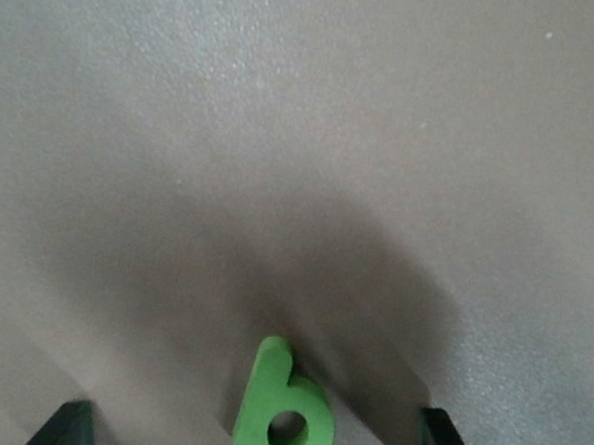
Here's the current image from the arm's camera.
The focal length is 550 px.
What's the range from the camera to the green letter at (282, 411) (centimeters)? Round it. ~15 centimeters
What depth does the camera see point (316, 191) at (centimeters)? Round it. ~14 centimeters
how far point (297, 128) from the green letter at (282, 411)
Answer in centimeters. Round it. ~7 centimeters
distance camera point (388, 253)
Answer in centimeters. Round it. ~14 centimeters
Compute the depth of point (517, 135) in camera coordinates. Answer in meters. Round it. ~0.14 meters
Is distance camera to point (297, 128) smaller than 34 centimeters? Yes
